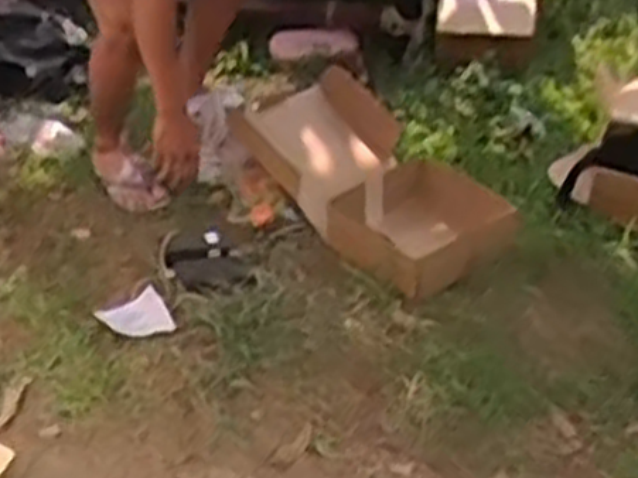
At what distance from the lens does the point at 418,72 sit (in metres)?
2.38

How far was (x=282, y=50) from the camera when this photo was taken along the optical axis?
2521 mm

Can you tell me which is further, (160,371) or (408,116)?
(408,116)

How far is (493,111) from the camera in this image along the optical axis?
89.13 inches

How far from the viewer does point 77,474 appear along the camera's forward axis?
4.873ft

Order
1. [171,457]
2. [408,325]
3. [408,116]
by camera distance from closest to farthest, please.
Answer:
[171,457] → [408,325] → [408,116]

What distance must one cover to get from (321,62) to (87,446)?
1181 millimetres

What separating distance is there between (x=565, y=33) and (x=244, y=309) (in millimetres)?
1245

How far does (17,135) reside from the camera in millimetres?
2198

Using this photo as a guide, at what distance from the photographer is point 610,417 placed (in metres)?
1.56

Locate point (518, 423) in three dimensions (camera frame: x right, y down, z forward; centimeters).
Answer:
(28.7, 26.5, 157.2)

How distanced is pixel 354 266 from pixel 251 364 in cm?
29.2

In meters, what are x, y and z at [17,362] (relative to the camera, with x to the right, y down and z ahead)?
(-0.453, 0.186, 1.661)

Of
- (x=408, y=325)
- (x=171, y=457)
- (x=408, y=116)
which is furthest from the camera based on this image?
(x=408, y=116)

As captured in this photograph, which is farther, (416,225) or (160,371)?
(416,225)

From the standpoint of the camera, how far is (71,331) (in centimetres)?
172.7

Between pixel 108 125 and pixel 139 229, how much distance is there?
240 millimetres

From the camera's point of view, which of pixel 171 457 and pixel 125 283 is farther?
pixel 125 283

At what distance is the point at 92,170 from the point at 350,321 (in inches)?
25.93

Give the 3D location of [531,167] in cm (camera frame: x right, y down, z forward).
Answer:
(40.6, -13.6, 212.7)

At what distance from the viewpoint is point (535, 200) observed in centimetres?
209.7

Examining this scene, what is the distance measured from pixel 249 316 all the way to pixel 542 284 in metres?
0.48

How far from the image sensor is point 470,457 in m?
1.53
